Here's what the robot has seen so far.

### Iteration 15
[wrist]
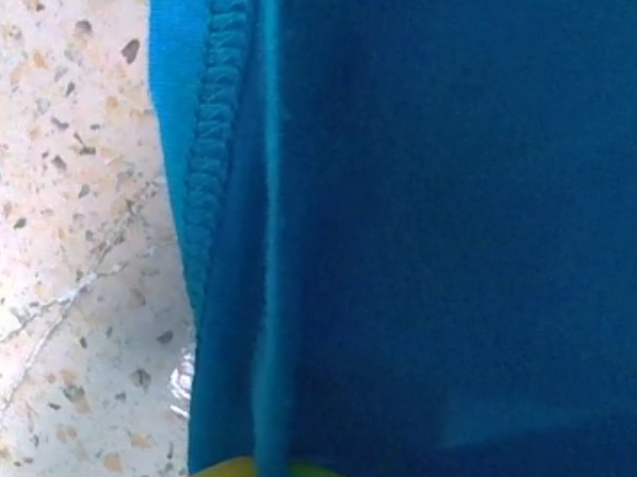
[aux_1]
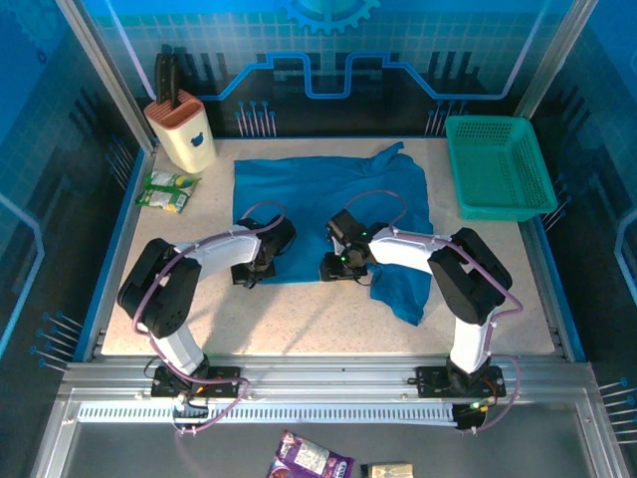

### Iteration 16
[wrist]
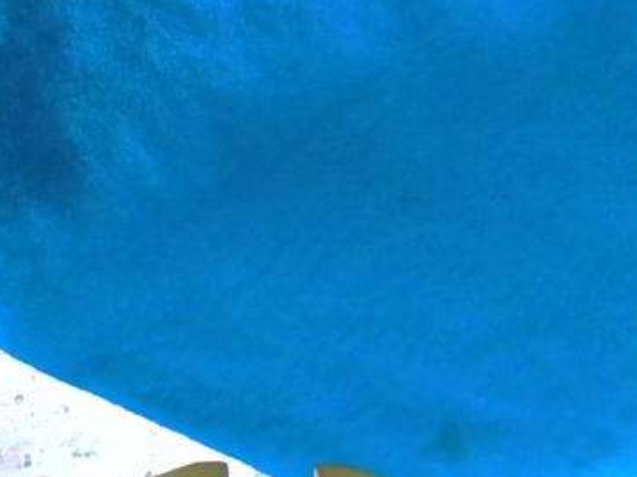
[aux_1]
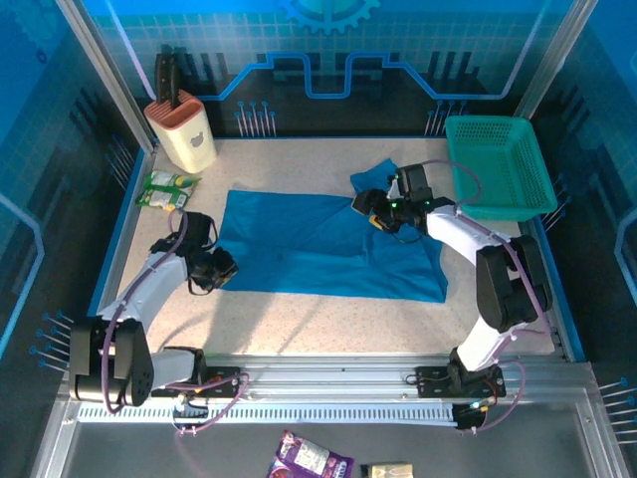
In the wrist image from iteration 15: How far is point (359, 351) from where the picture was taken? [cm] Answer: 10.3cm.
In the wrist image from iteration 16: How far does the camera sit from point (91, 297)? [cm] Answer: 12.8cm.
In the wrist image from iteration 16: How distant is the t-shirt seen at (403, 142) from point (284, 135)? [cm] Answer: 2.7cm.
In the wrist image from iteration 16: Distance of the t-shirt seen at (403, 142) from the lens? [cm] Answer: 14.6cm.
